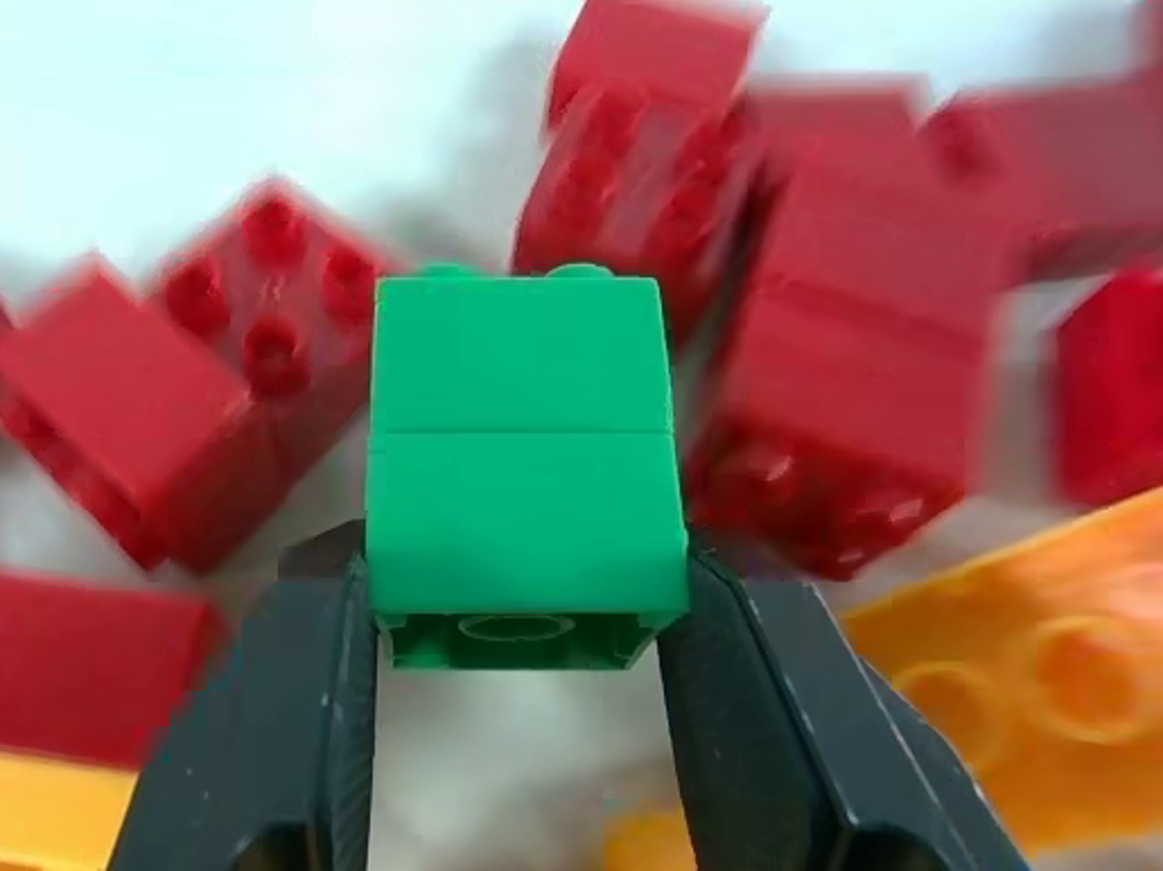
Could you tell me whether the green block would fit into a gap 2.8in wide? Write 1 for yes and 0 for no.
1
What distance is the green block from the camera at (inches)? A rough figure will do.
3
